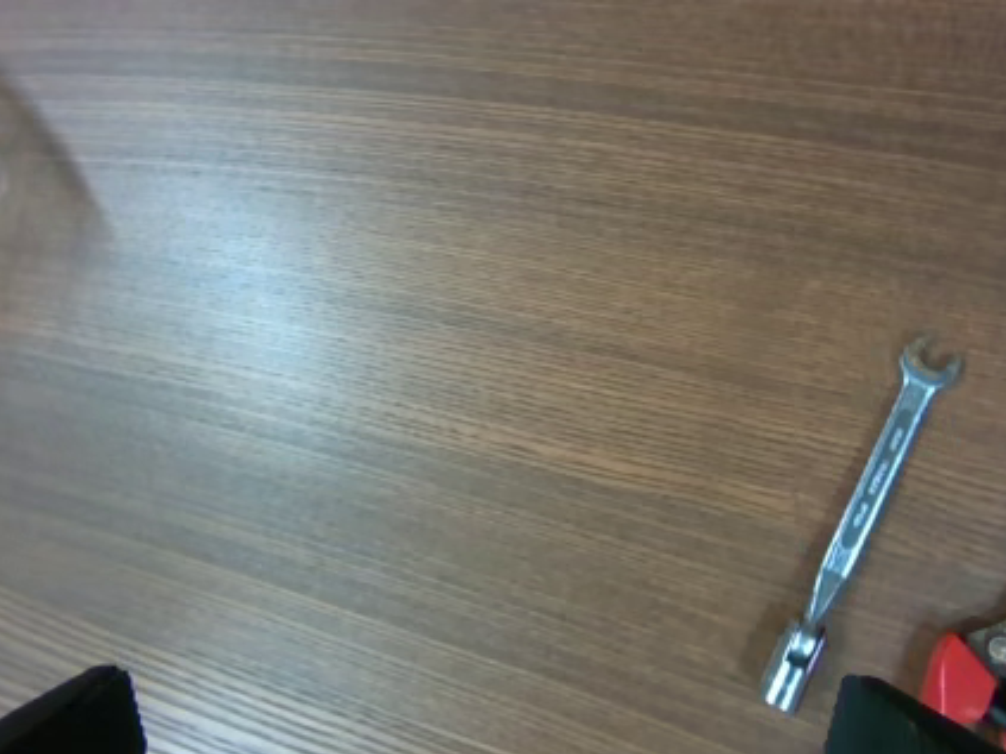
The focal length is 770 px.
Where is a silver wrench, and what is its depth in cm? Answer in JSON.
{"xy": [793, 662], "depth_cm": 28.3}
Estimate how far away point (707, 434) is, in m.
0.307
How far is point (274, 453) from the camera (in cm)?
35.7
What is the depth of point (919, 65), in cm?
29.6
